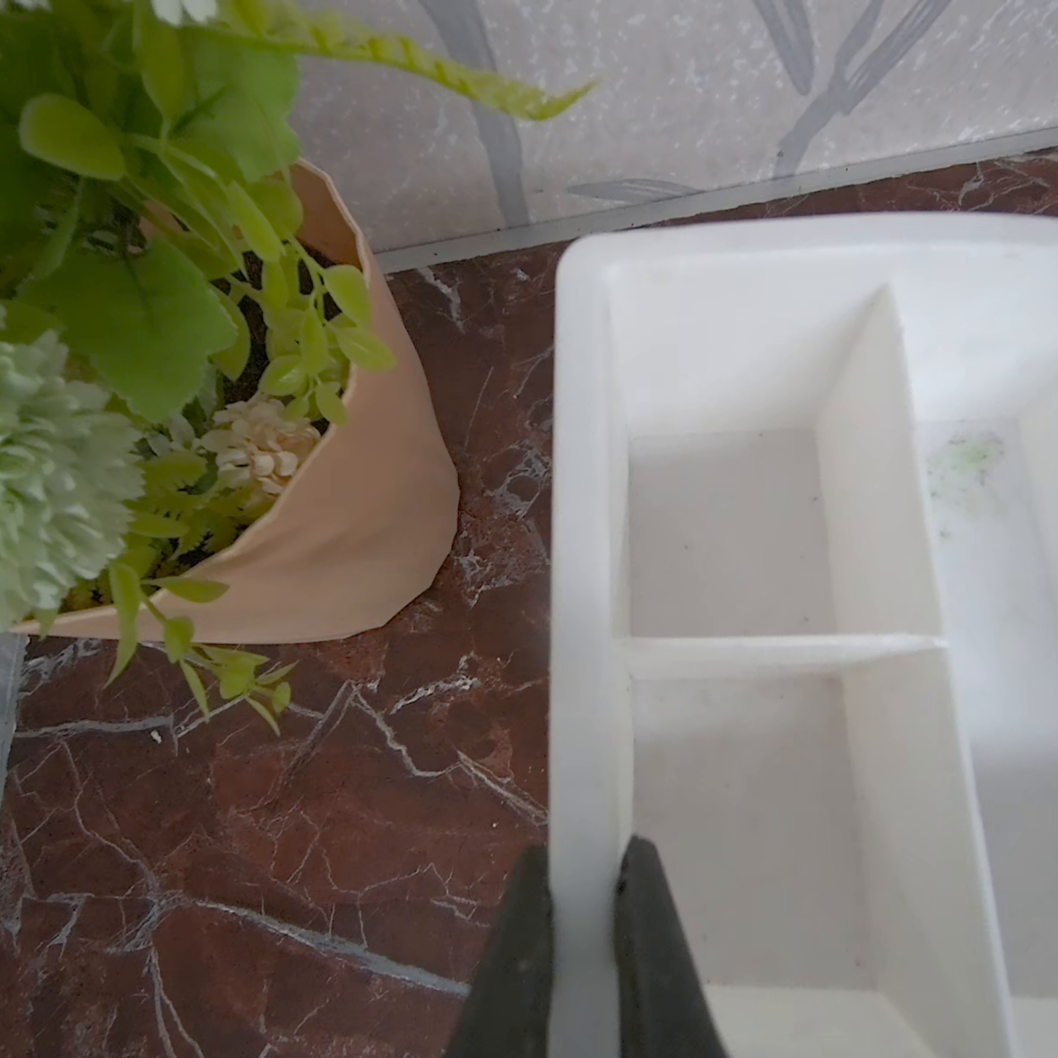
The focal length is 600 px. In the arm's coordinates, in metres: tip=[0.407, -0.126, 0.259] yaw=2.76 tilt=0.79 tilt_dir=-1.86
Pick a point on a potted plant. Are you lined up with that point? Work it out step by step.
Potted plant: pixel (82, 405)
Spot straight below the gripper: (590, 875)
Gap right in the image: about -0.103 m
Gap up in the image: about 0.080 m
Image right, in the arm's axes = (cos(yaw), sin(yaw)) = (cos(2.76), sin(2.76)) = (-0.928, 0.372)
Image up, in the arm's axes = (-sin(yaw), cos(yaw)) = (-0.372, -0.928)
Move = gap right * image right + gap up * image up = -0.103 * (-0.928, 0.372) + 0.080 * (-0.372, -0.928) = (0.066, -0.113) m
Target = tip + move = (0.407, -0.126) + (0.066, -0.113) = (0.473, -0.239) m
Length of the move = sqrt(0.066^2 + (-0.113)^2) = 0.131 m
Lined up (within 0.02 m)? 0.131 >= 0.02, so no
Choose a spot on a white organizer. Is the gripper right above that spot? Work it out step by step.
White organizer: pixel (1001, 602)
Spot straight below the gripper: (590, 875)
Gap right in the image: about 0.102 m
Gap up in the image: about 0.051 m
Image right, in the arm's axes = (cos(yaw), sin(yaw)) = (cos(2.76), sin(2.76)) = (-0.928, 0.372)
Image up, in the arm's axes = (-sin(yaw), cos(yaw)) = (-0.372, -0.928)
Move = gap right * image right + gap up * image up = 0.102 * (-0.928, 0.372) + 0.051 * (-0.372, -0.928) = (-0.114, -0.009) m
Target = tip + move = (0.407, -0.126) + (-0.114, -0.009) = (0.293, -0.135) m
Length of the move = sqrt((-0.114)^2 + (-0.009)^2) = 0.114 m
Lined up (within 0.02 m)? 0.114 >= 0.02, so no
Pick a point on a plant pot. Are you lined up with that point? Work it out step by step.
Plant pot: pixel (344, 550)
Spot straight below the gripper: (590, 875)
Gap right in the image: about -0.111 m
Gap up in the image: about 0.089 m
Image right, in the arm's axes = (cos(yaw), sin(yaw)) = (cos(2.76), sin(2.76)) = (-0.928, 0.372)
Image up, in the arm's axes = (-sin(yaw), cos(yaw)) = (-0.372, -0.928)
Move = gap right * image right + gap up * image up = -0.111 * (-0.928, 0.372) + 0.089 * (-0.372, -0.928) = (0.070, -0.124) m
Target = tip + move = (0.407, -0.126) + (0.070, -0.124) = (0.477, -0.250) m
Length of the move = sqrt(0.070^2 + (-0.124)^2) = 0.142 m
Lined up (within 0.02 m)? 0.142 >= 0.02, so no
